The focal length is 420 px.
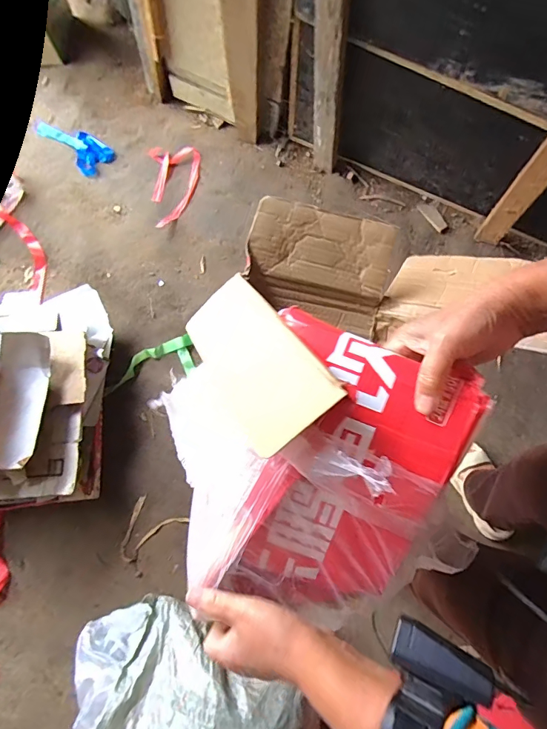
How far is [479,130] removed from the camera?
99.6 cm

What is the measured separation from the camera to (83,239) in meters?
1.290

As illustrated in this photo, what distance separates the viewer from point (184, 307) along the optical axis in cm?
124.3

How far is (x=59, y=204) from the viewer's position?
1.326m

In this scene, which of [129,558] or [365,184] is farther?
[365,184]

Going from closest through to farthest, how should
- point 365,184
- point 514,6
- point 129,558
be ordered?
1. point 514,6
2. point 129,558
3. point 365,184

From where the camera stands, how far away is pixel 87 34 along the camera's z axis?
1537 mm

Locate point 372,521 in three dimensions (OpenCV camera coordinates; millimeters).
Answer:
(85, 136, 358)

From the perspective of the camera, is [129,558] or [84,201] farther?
[84,201]

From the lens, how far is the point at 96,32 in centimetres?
152.8

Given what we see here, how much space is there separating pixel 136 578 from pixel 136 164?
123.5 cm

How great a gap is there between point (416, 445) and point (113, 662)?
0.920 meters

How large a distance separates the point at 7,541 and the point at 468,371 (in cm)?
117.4

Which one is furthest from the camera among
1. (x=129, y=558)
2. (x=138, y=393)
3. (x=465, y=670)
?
(x=138, y=393)

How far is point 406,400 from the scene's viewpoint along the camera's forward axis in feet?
1.158

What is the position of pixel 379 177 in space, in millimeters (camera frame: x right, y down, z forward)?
(332, -584, 1297)

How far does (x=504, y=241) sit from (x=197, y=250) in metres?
0.933

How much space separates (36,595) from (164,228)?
1044 millimetres

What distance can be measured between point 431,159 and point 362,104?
0.786ft

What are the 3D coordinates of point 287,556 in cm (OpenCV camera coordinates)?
(1.4, 18.0, 39.2)

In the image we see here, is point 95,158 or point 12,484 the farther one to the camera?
point 95,158

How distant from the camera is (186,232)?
4.165 feet

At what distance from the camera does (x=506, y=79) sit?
86.3cm
